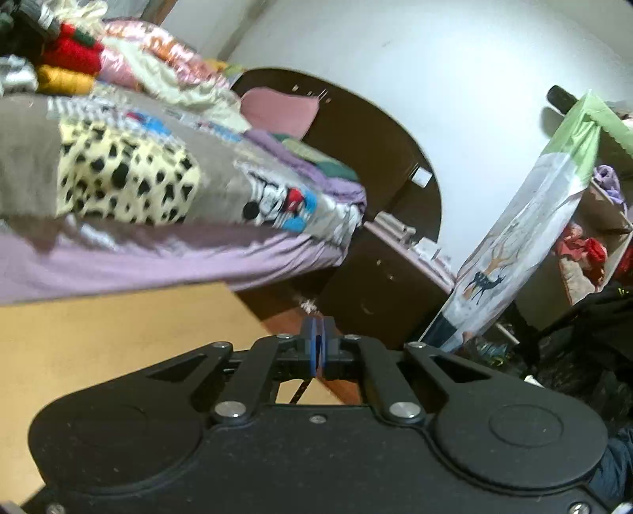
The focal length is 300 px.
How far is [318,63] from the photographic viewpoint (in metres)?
1.757

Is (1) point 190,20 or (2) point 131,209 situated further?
(1) point 190,20

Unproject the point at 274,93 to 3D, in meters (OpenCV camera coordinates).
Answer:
(-0.278, -1.044, 1.688)

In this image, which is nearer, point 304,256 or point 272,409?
point 272,409

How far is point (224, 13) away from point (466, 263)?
8.595 ft

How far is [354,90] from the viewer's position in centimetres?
166.3

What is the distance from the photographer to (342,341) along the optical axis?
0.380ft

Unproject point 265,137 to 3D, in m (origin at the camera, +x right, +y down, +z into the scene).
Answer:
(-0.257, -0.579, 1.360)

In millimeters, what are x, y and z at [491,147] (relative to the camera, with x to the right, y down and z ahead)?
(953, -592, 1341)

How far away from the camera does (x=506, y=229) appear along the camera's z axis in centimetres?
100.9

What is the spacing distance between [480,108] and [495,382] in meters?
1.778

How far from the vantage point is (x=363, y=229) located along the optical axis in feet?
4.394

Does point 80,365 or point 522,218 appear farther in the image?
point 522,218

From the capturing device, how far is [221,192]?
601mm

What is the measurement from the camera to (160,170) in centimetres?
44.9

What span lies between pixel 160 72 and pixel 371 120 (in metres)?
1.154

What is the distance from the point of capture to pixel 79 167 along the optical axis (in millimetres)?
305

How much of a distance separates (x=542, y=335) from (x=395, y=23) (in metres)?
2.001

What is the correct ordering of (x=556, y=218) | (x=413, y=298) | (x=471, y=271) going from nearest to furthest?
(x=556, y=218) → (x=471, y=271) → (x=413, y=298)

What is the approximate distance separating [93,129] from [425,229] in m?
1.476

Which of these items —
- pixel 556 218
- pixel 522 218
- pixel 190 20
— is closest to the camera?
pixel 556 218

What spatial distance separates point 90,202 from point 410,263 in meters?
1.151

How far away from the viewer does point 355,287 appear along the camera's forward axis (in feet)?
4.415
